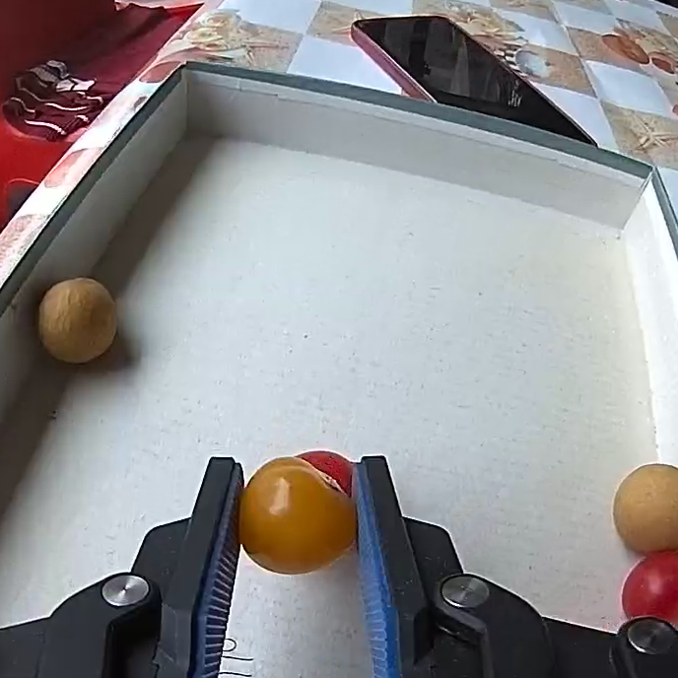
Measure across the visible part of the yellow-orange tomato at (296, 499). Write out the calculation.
Real span ≈ 2.3 cm
Edges: (294, 456), (300, 574)
Span in pixels = √((300 - 294)² + (574 - 456)²) = 118 px
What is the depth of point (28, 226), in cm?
22.1
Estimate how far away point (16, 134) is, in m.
0.711
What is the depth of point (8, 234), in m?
0.221
